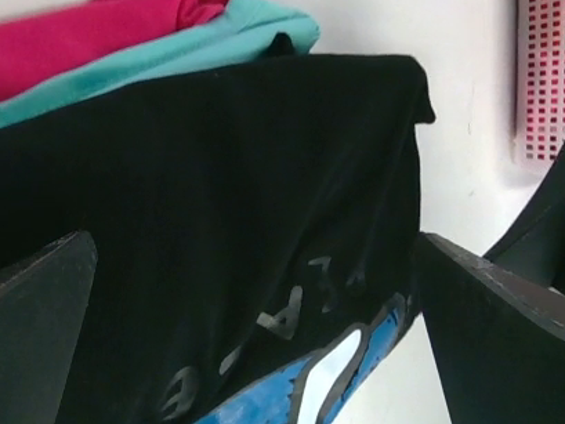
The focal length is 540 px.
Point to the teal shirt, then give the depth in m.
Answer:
(x=171, y=51), 0.222 metres
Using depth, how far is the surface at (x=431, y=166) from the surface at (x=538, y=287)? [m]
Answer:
0.395 metres.
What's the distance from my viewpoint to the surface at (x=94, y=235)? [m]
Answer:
0.165 metres.
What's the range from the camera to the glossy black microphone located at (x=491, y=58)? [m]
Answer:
Glossy black microphone not visible.
